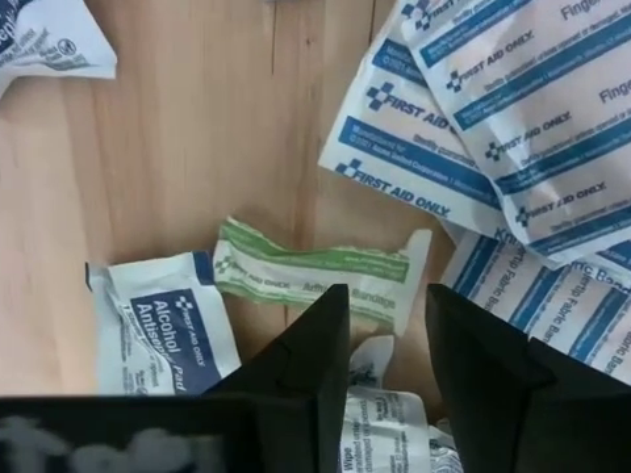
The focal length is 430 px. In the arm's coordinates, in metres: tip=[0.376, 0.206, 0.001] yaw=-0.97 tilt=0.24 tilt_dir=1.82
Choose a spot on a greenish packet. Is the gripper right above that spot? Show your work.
Greenish packet: at (313, 268)
Going straight down, the gripper lands at: (401, 299)
Offset right in the image: about -0.023 m
Offset up in the image: about 0.006 m
Image right, in the arm's axes = (cos(yaw), sin(yaw)) = (cos(-0.97), sin(-0.97)) = (0.565, -0.825)
Image up, in the arm's axes = (-sin(yaw), cos(yaw)) = (0.825, 0.565)
Move = offset right * image right + offset up * image up = -0.023 * (0.565, -0.825) + 0.006 * (0.825, 0.565) = (-0.008, 0.022) m
New position = tip + move = (0.376, 0.206) + (-0.008, 0.022) = (0.368, 0.228) m
Length of the move = sqrt((-0.008)^2 + 0.022^2) = 0.023 m
Lined up (within 0.02 m)? 0.023 >= 0.02, so no
